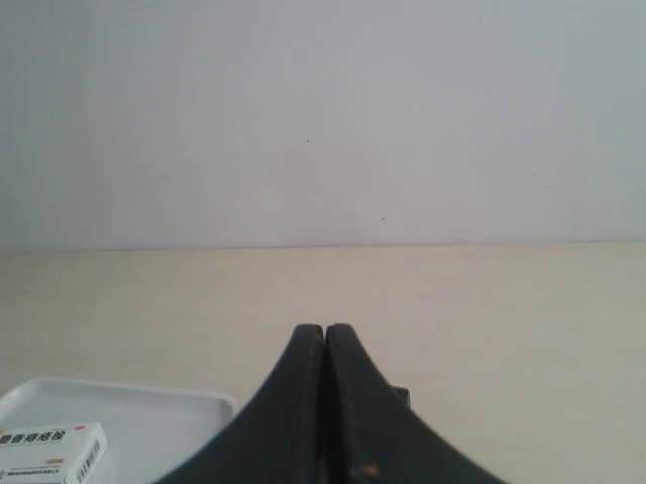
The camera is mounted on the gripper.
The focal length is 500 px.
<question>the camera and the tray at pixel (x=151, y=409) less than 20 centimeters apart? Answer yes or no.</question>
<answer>No.</answer>
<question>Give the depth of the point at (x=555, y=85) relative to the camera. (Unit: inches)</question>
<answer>The point at (x=555, y=85) sits about 21.1 inches away.</answer>
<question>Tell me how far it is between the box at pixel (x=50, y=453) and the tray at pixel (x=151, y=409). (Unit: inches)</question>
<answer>Just about 3.5 inches.</answer>
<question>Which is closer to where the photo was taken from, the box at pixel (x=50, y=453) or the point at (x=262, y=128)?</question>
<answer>Going with the box at pixel (x=50, y=453).</answer>
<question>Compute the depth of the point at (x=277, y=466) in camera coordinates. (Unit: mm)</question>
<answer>64 millimeters from the camera.</answer>
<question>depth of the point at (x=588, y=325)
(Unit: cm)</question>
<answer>That's 48.0 centimeters.</answer>
